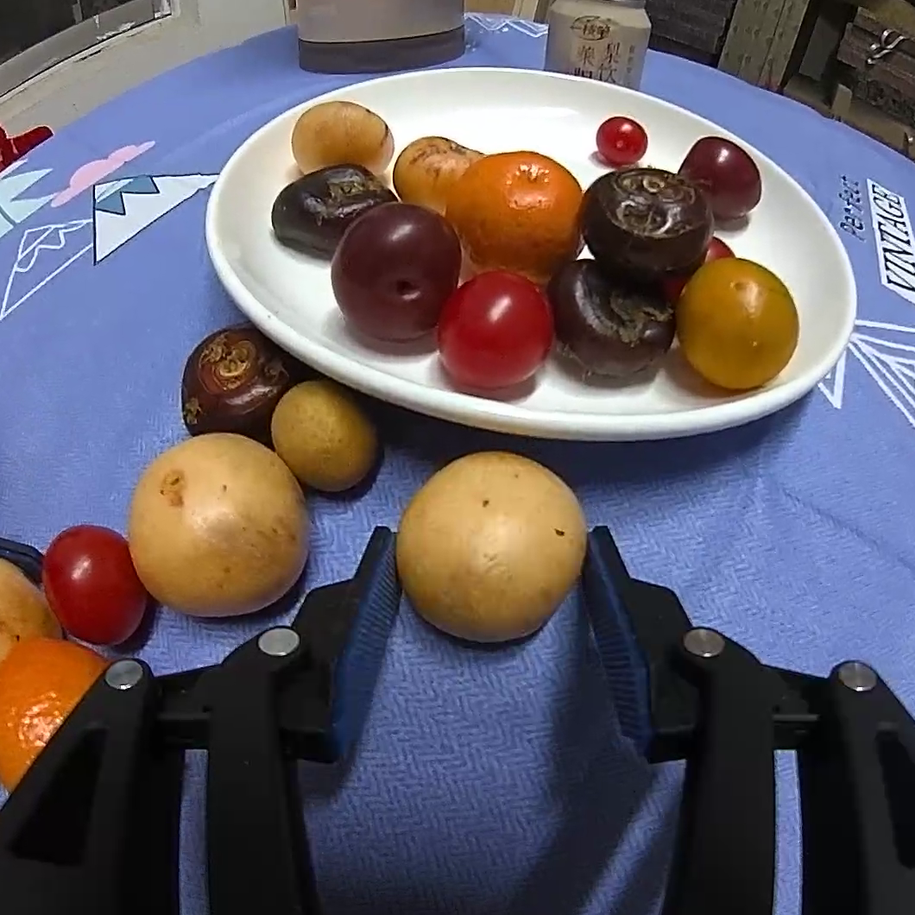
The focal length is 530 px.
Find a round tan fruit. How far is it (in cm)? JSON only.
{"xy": [491, 545], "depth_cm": 10.2}
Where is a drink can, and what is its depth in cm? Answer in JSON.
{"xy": [597, 38], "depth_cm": 25.4}
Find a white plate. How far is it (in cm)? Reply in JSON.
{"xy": [800, 215], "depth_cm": 20.1}
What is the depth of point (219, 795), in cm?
4.5
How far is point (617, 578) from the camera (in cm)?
9.9
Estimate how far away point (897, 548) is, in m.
0.13
